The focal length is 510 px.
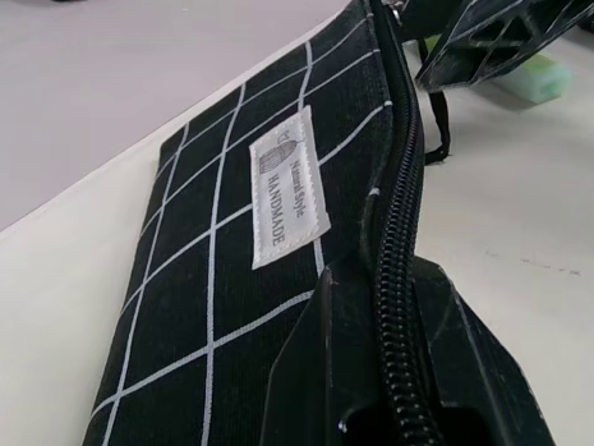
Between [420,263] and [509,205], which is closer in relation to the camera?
[420,263]

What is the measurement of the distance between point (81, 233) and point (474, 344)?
213 millimetres

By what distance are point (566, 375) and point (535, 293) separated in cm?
3.1

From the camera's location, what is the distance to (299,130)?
0.164 metres

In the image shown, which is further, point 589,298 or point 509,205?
point 509,205

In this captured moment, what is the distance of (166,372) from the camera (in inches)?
5.39

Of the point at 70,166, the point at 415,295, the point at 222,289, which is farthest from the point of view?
the point at 70,166

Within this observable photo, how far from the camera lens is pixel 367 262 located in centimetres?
7.9

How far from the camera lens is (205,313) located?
5.54 inches

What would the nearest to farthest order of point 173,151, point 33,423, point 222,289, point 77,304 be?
point 222,289 < point 33,423 < point 77,304 < point 173,151

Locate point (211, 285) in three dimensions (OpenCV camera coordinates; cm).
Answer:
(-2.4, 1.8, 14.6)

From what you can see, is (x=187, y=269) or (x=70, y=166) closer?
(x=187, y=269)

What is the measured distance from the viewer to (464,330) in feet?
0.218

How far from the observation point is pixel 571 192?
0.194 meters

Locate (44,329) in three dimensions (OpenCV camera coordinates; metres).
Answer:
(-0.096, 0.041, 0.198)

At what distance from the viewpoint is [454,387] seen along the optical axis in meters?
0.060

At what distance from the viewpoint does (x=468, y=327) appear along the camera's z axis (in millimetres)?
67

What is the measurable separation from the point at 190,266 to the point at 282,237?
4.1 cm

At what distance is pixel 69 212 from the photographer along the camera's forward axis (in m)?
0.254

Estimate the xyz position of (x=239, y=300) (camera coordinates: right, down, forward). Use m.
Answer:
(-0.015, 0.020, 0.133)

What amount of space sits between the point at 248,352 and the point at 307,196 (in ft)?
0.146

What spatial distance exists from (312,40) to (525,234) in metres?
0.111

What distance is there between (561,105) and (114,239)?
0.220 metres
